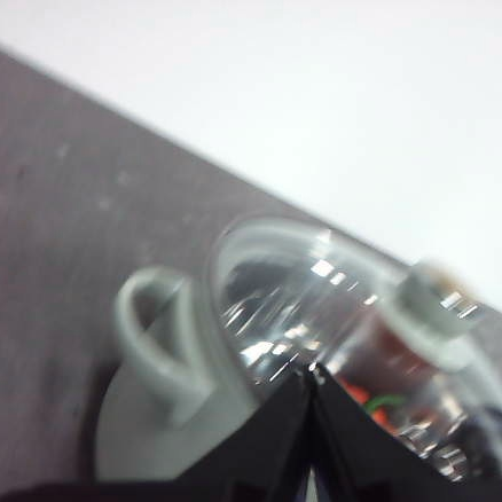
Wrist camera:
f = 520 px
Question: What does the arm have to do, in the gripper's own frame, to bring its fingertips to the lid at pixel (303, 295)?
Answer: left 0.5 cm, down 7.2 cm and forward 23.0 cm

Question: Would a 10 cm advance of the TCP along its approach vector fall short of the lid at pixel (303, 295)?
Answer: yes

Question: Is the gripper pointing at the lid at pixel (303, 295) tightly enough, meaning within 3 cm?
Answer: no

